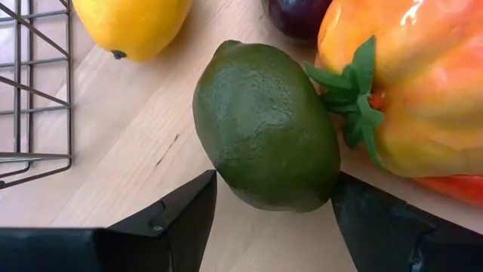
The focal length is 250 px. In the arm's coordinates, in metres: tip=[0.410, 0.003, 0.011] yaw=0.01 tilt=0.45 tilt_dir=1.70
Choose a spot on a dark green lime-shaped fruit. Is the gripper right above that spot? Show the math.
Dark green lime-shaped fruit: at (266, 128)
Spot straight below the gripper: (266, 181)
Offset right in the picture: about -0.001 m
Offset up in the picture: about 0.019 m
Picture right, in the arm's axes = (cos(yaw), sin(yaw)) = (cos(0.01), sin(0.01)) = (1.000, 0.010)
Picture up, in the arm's axes = (-sin(yaw), cos(yaw)) = (-0.010, 1.000)
Move = offset right * picture right + offset up * picture up = -0.001 * (1.000, 0.010) + 0.019 * (-0.010, 1.000) = (-0.001, 0.019) m
New position = tip + move = (0.410, 0.003) + (-0.001, 0.019) = (0.409, 0.022) m
Distance to move = sqrt((-0.001)^2 + 0.019^2) = 0.019 m
Lined up (within 0.02 m)? 0.019 < 0.02, so yes
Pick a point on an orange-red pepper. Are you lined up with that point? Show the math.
Orange-red pepper: at (411, 84)
Spot straight below the gripper: (266, 181)
Offset right in the picture: about 0.039 m
Offset up in the picture: about 0.030 m
Picture right, in the arm's axes = (cos(yaw), sin(yaw)) = (cos(0.01), sin(0.01)) = (1.000, 0.010)
Picture up, in the arm's axes = (-sin(yaw), cos(yaw)) = (-0.010, 1.000)
Move = offset right * picture right + offset up * picture up = 0.039 * (1.000, 0.010) + 0.030 * (-0.010, 1.000) = (0.039, 0.030) m
New position = tip + move = (0.410, 0.003) + (0.039, 0.030) = (0.449, 0.033) m
Distance to move = sqrt(0.039^2 + 0.030^2) = 0.049 m
Lined up (within 0.02 m)? 0.049 >= 0.02, so no
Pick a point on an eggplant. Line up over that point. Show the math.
Eggplant: at (298, 17)
Spot straight below the gripper: (266, 181)
Offset right in the picture: about 0.014 m
Offset up in the picture: about 0.069 m
Picture right, in the arm's axes = (cos(yaw), sin(yaw)) = (cos(0.01), sin(0.01)) = (1.000, 0.010)
Picture up, in the arm's axes = (-sin(yaw), cos(yaw)) = (-0.010, 1.000)
Move = offset right * picture right + offset up * picture up = 0.014 * (1.000, 0.010) + 0.069 * (-0.010, 1.000) = (0.013, 0.069) m
New position = tip + move = (0.410, 0.003) + (0.013, 0.069) = (0.423, 0.072) m
Distance to move = sqrt(0.013^2 + 0.069^2) = 0.070 m
Lined up before moving (within 0.02 m)? 0.070 >= 0.02, so no
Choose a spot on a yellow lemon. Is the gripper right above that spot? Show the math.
Yellow lemon: at (132, 25)
Spot straight below the gripper: (266, 181)
Offset right in the picture: about -0.053 m
Offset up in the picture: about 0.063 m
Picture right, in the arm's axes = (cos(yaw), sin(yaw)) = (cos(0.01), sin(0.01)) = (1.000, 0.010)
Picture up, in the arm's axes = (-sin(yaw), cos(yaw)) = (-0.010, 1.000)
Move = offset right * picture right + offset up * picture up = -0.053 * (1.000, 0.010) + 0.063 * (-0.010, 1.000) = (-0.054, 0.062) m
New position = tip + move = (0.410, 0.003) + (-0.054, 0.062) = (0.356, 0.065) m
Distance to move = sqrt((-0.054)^2 + 0.062^2) = 0.082 m
Lined up (within 0.02 m)? 0.082 >= 0.02, so no
